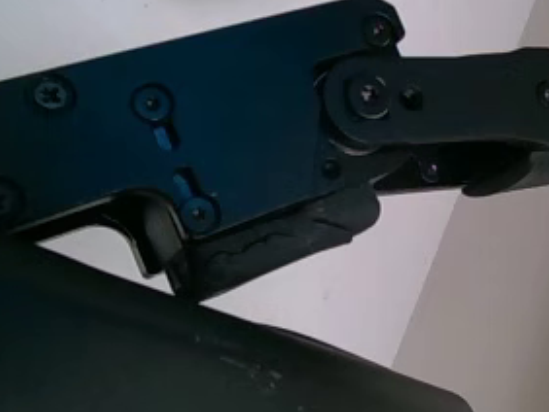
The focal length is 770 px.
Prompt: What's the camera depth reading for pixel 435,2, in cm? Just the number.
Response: 63.5

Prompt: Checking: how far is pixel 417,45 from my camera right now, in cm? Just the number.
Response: 62.6

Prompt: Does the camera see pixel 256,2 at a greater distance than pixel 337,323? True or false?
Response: false

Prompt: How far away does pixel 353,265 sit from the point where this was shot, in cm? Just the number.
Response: 64.7

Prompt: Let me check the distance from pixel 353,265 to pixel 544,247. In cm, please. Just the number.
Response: 26.4

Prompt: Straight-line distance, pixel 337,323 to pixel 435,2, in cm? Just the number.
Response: 28.5

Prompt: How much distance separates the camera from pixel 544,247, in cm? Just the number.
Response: 79.0

